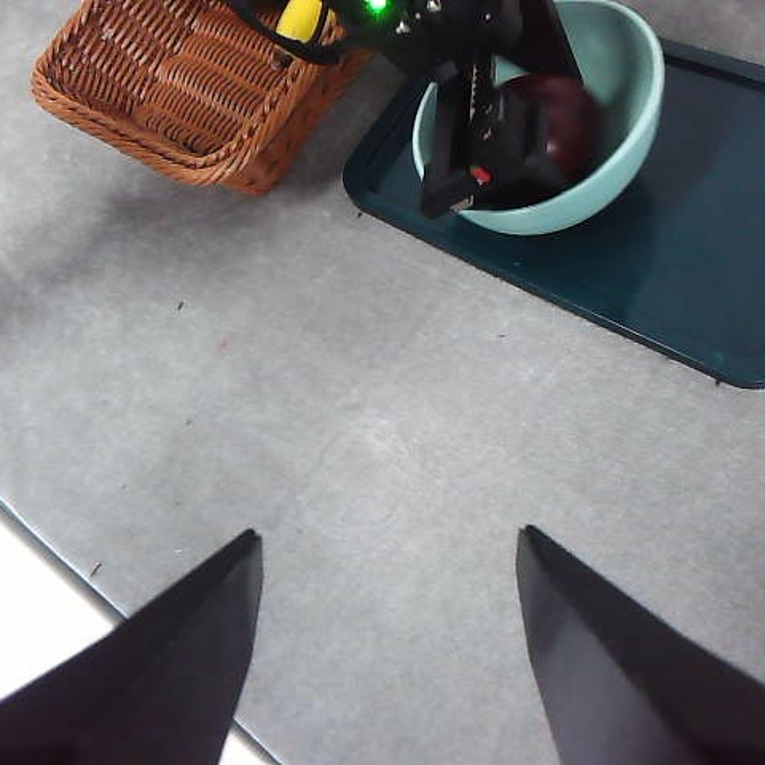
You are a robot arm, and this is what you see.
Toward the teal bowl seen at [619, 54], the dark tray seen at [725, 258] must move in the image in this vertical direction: up.
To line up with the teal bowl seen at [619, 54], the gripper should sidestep right.
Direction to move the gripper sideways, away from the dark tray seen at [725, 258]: left.
